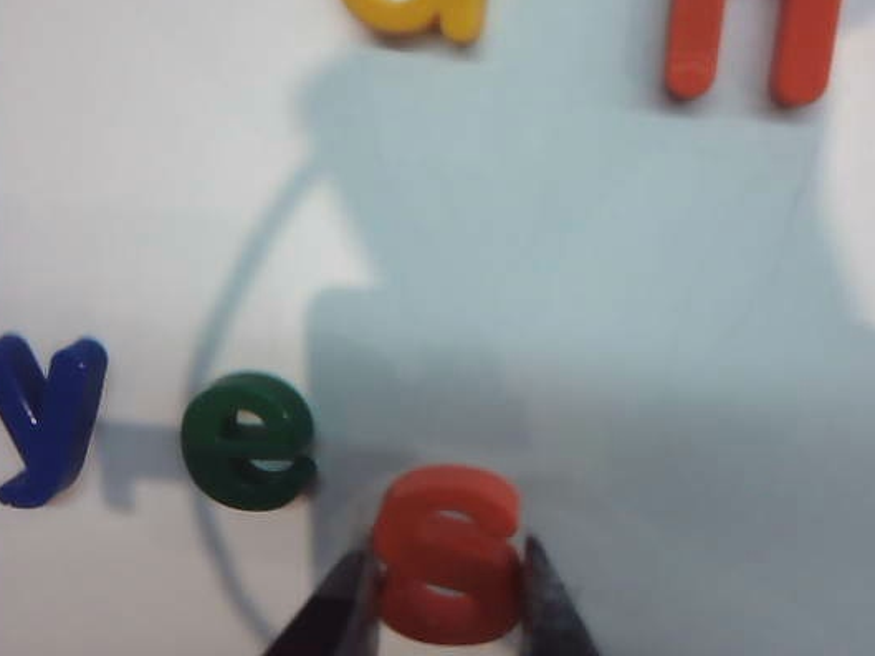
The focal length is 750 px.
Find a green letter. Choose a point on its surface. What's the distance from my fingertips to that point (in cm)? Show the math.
Where the fingertips would meet: pixel (445, 549), depth ≈ 9.6 cm
Green letter: pixel (220, 445), depth ≈ 13.1 cm
Ahead = object depth − fingertip depth = 13.1 − 9.6 = 3.5 cm
Right of the fingertips ≈ -4.2 cm
Down from the fingertips ≈ -0.5 cm
Total distance = √(ahead² + right² + down²) = √(3.5² + (-4.2)² + (-0.5)²) = 5.5 cm
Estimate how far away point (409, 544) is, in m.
0.095
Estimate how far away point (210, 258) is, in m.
0.128
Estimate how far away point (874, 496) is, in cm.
11.9
